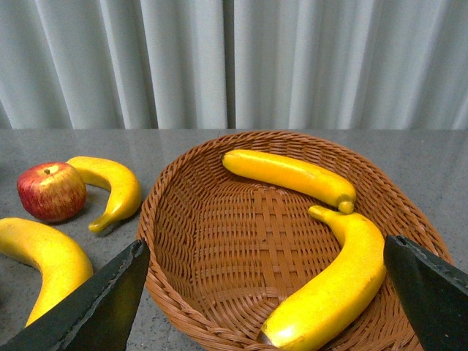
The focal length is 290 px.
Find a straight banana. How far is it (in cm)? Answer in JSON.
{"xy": [304, 177], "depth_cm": 36.5}
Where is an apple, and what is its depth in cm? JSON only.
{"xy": [53, 193], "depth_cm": 33.9}
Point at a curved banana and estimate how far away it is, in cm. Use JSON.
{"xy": [31, 243], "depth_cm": 28.2}
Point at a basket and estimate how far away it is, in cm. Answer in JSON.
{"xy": [236, 243], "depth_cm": 31.5}
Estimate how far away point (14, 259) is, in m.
0.30
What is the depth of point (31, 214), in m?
0.35
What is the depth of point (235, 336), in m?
0.17
